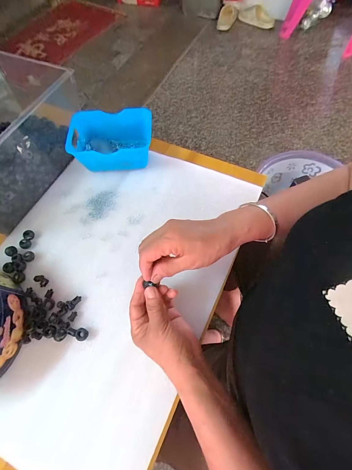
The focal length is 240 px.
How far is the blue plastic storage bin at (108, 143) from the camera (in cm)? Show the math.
Edge pixels: (66, 139), (151, 139)
Actual size: about 16.5 cm
Size in the image = 151 - 66 = 85 px
Distance from the camera = focal length * actual size / size in the image = 240 * 16.5 / 85 = 46.6 cm
